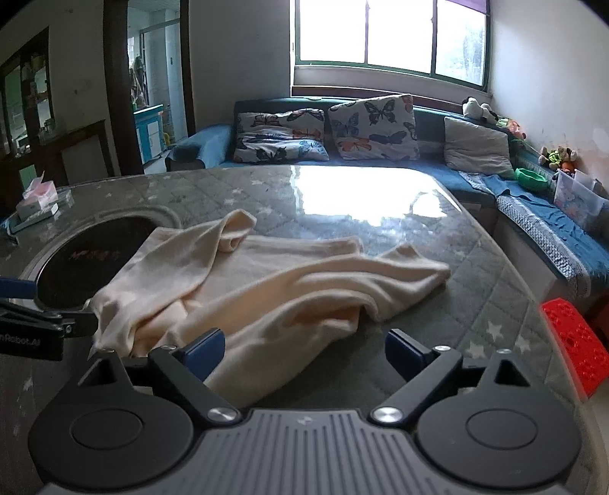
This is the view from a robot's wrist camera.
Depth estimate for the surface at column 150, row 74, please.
310.8 cm
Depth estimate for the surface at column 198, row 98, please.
184.6 cm
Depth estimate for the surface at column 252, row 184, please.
51.4 cm
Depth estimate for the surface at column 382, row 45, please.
209.2 cm
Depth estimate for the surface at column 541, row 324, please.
23.3 cm
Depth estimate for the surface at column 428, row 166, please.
170.5 cm
